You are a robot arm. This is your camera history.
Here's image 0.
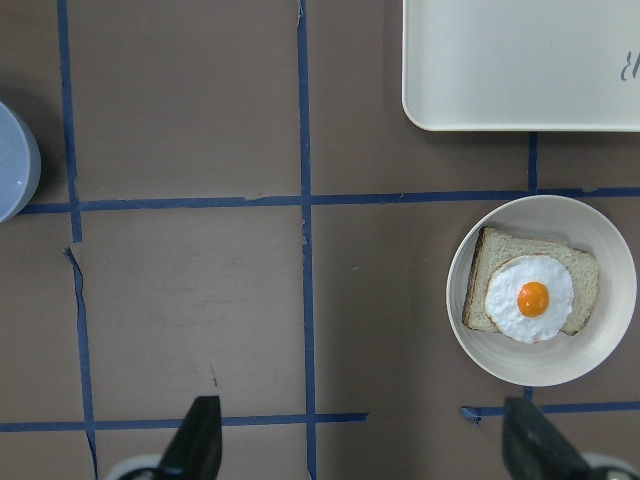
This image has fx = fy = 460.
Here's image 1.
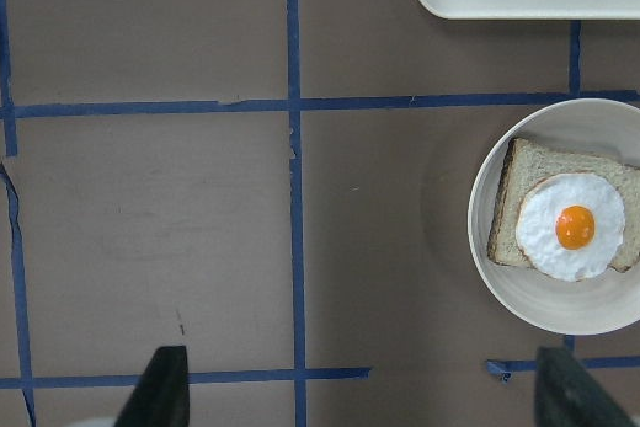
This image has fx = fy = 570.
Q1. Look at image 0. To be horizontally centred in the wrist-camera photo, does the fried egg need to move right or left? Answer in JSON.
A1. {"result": "left"}

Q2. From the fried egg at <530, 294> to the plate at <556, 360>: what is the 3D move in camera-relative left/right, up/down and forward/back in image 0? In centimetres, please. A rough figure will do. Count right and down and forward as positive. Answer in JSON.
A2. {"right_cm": 4, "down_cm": 7, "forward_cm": 3}

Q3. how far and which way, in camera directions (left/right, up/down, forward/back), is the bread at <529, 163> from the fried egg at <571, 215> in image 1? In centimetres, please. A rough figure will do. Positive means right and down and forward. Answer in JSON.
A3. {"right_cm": -3, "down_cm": -4, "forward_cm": 1}

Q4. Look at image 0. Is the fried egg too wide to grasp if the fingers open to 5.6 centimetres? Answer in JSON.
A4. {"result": true}

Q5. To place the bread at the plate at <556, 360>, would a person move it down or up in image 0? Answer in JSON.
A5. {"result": "down"}

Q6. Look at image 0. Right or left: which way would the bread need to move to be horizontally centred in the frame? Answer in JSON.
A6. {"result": "left"}

